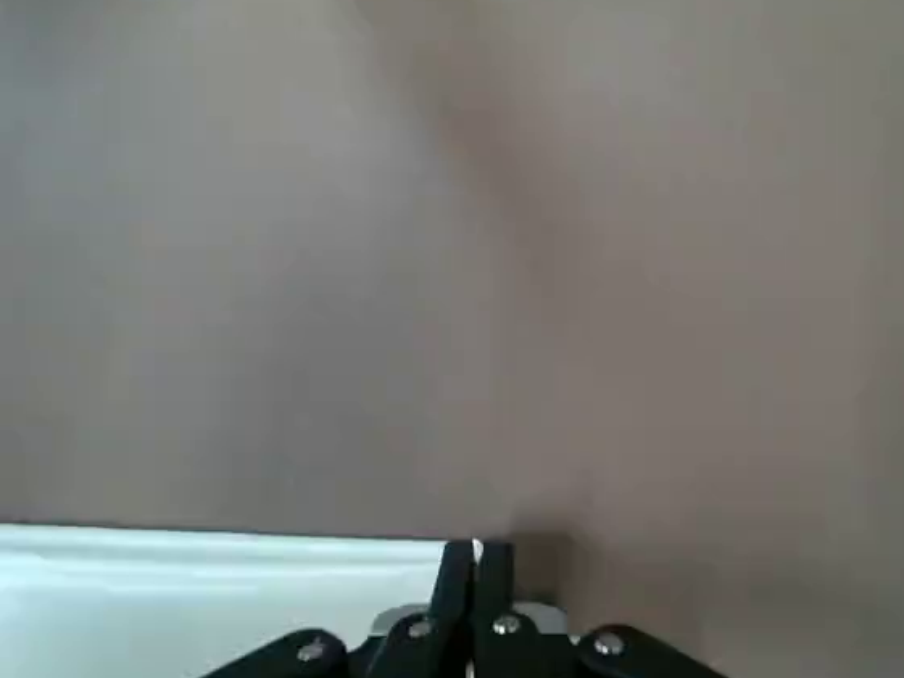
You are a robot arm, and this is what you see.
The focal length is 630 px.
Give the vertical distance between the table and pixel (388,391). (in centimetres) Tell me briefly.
Its height is 0 centimetres.
